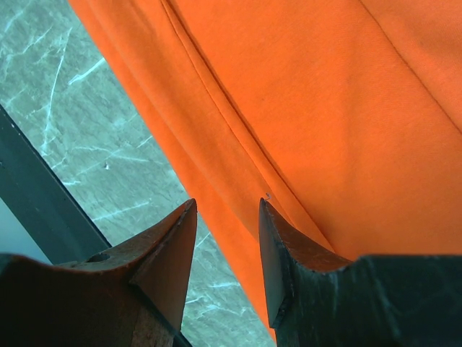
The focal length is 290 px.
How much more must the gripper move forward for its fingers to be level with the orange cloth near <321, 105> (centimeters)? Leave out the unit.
5.7
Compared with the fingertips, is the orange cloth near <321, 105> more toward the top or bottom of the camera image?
top
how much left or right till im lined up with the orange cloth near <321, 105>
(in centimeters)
right by 5.5
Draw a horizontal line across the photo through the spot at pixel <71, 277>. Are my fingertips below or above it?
above
